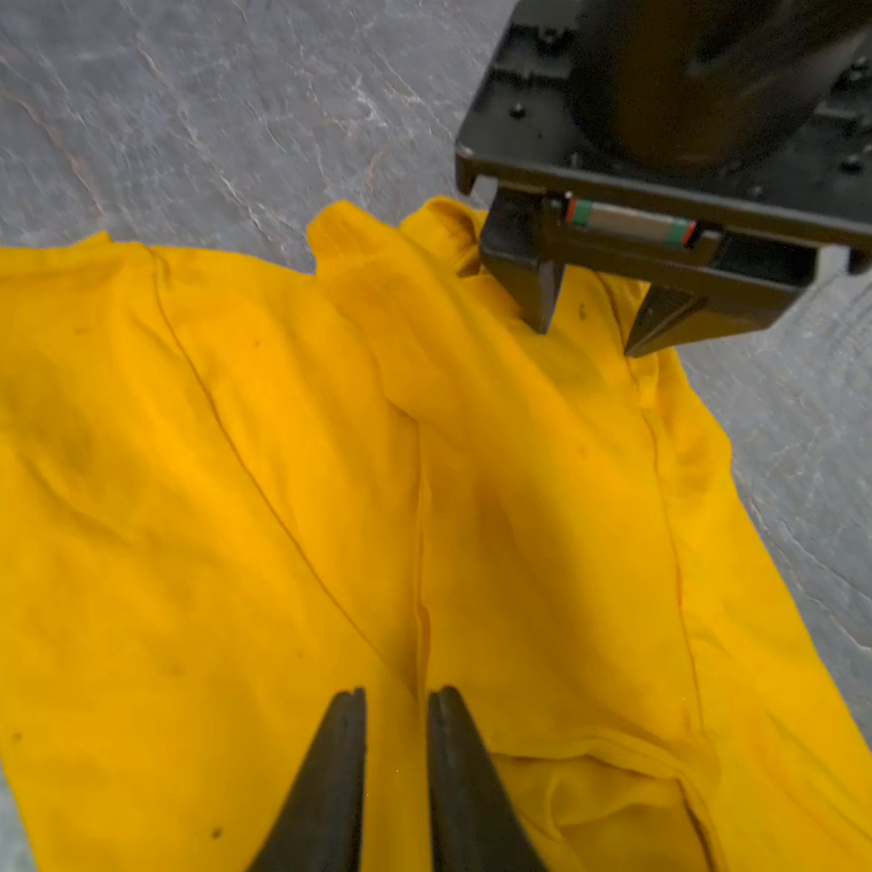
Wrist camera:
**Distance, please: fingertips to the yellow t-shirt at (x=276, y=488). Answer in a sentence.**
The gap is 74 millimetres.

